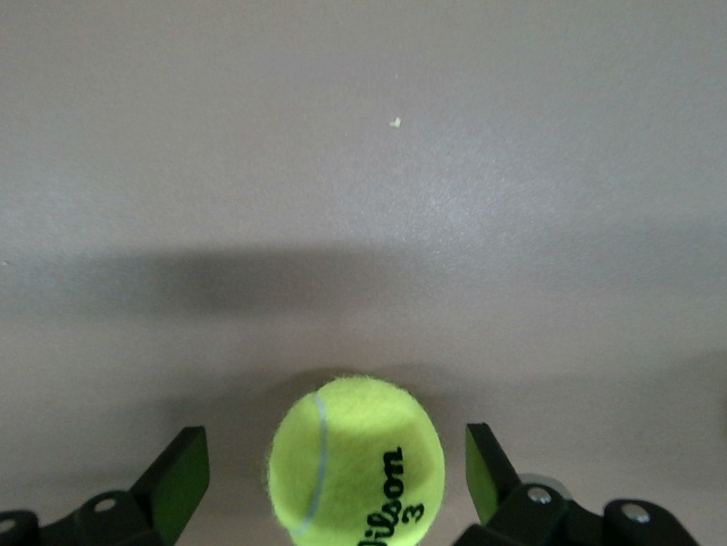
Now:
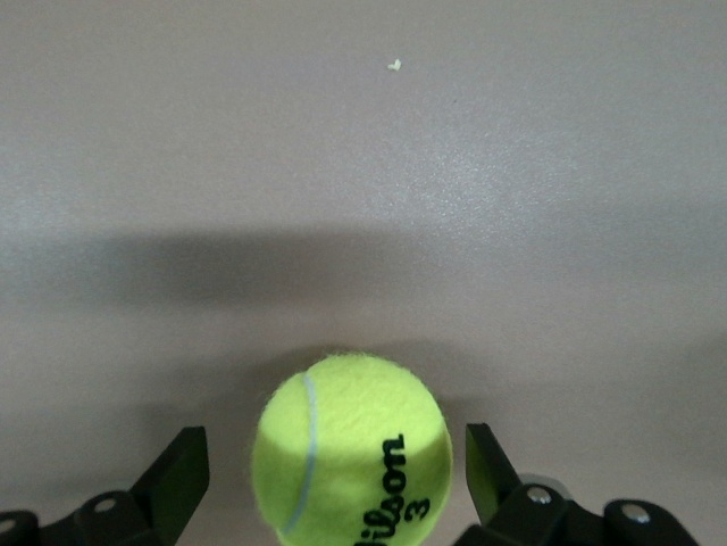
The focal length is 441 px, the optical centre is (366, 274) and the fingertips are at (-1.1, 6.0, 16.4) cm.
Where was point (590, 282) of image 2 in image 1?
[582, 298]
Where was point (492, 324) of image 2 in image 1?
[487, 335]
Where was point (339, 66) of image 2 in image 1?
[346, 123]
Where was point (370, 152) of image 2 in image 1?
[373, 197]
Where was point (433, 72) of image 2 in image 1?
[429, 127]
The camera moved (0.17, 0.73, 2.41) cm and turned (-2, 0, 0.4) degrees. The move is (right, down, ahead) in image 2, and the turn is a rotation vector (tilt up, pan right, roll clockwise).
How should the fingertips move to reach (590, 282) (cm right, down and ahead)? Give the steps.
In image 1: (582, 298)
Lens distortion: small
Without the rotation = (582, 298) rotated by (2, 0, -0.4) degrees = (582, 281)
Disparity in x = 582 − 590 = -8 px, too small to triangulate
Depth ≈ 17.7 cm
Right of the camera = (x − centre x) × depth / focal length = (590 − 366) × 17.7 / 441 = 9.0 cm
Down from the camera = (y − centre y) × depth / focal length = (282 − 274) × 17.7 / 441 = 0.3 cm
From the fingertips = (right, down, depth) − fingertips = (9.0, 0.3, 17.7) − (-1.1, 6.0, 16.4) = (10.1, -5.7, 1.3) cm
Is that point where the fingertips would close? no
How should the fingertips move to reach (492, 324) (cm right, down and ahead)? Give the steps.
In image 1: (487, 335)
Lens distortion: small
Without the rotation = (487, 335) rotated by (2, 0, -0.4) degrees = (487, 319)
Disparity in x = 487 − 492 = -5 px, too small to triangulate
Depth ≈ 17.8 cm
Right of the camera = (x − centre x) × depth / focal length = (492 − 366) × 17.8 / 441 = 5.1 cm
Down from the camera = (y − centre y) × depth / focal length = (324 − 274) × 17.8 / 441 = 2.0 cm
From the fingertips = (right, down, depth) − fingertips = (5.1, 2.0, 17.8) − (-1.1, 6.0, 16.4) = (6.2, -4.0, 1.4) cm
Is that point where the fingertips would close? no
